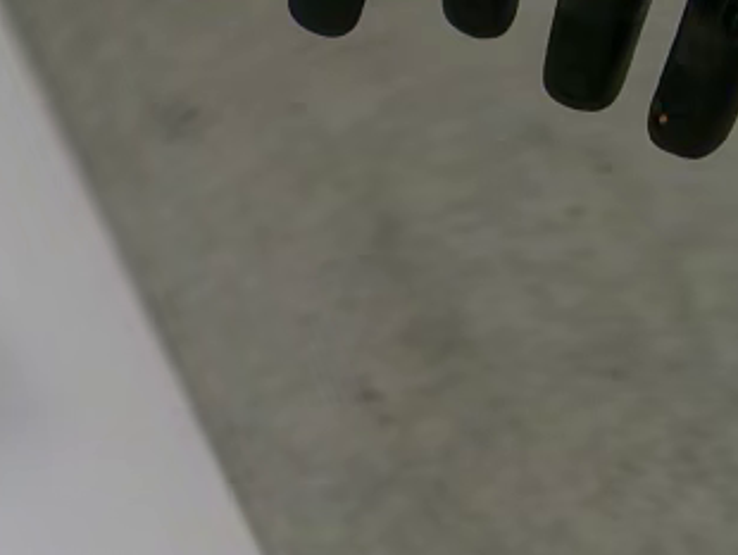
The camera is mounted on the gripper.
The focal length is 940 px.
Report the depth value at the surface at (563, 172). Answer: 551 mm
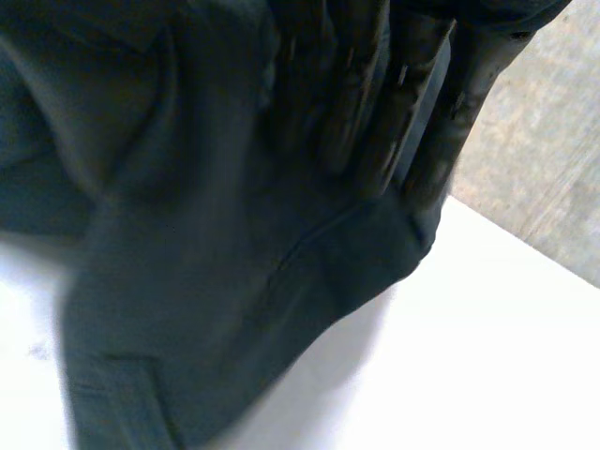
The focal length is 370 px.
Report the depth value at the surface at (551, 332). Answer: 436 mm
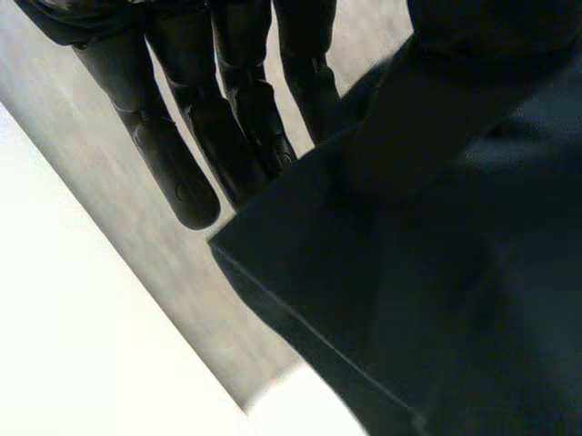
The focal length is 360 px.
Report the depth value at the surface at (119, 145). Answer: 709 mm
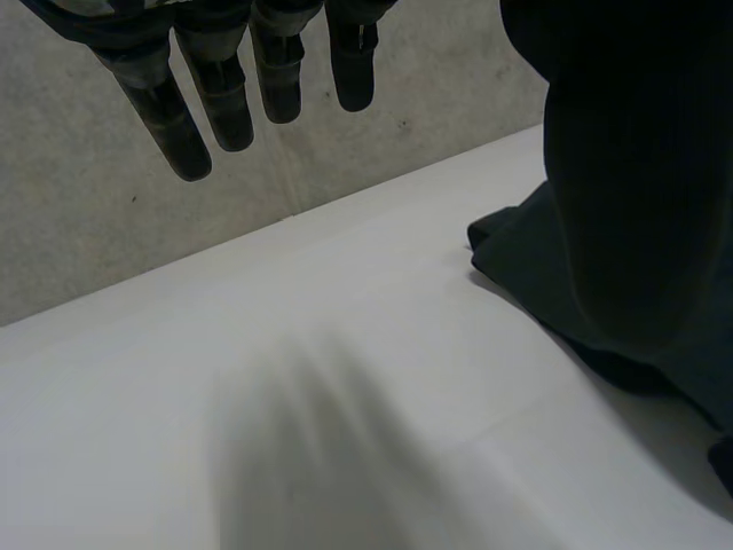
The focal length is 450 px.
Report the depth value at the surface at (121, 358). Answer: 434 mm
